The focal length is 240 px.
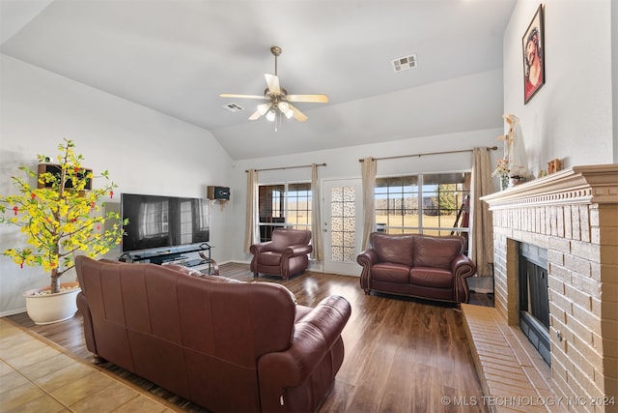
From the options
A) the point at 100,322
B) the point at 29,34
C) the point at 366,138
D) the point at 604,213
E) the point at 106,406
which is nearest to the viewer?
the point at 604,213

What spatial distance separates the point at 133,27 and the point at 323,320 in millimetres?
3546

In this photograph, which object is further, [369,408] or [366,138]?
[366,138]

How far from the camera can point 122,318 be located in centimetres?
176

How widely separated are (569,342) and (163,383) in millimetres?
2560

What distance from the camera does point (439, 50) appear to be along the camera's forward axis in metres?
2.94

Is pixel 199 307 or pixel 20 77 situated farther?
pixel 20 77

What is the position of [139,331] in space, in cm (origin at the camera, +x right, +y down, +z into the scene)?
(-119, 87, 169)

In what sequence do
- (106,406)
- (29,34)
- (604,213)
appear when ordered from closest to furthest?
(604,213) → (106,406) → (29,34)

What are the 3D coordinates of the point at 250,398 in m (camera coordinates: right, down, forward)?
(-0.32, 1.07, 1.34)

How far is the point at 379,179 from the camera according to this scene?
4.92 m

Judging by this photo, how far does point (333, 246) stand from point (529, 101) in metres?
3.91

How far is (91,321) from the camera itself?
203 cm

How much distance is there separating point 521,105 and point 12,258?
614 cm

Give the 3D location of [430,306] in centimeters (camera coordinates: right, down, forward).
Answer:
(170, 139, 338)

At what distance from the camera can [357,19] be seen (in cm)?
248

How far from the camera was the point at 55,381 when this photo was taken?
1776 mm

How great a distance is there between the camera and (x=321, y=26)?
2570mm

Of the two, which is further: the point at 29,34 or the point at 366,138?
the point at 366,138

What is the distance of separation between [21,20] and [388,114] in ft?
15.0

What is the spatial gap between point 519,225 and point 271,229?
4.92 metres

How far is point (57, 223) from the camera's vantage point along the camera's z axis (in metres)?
2.82

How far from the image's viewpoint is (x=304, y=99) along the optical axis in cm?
291
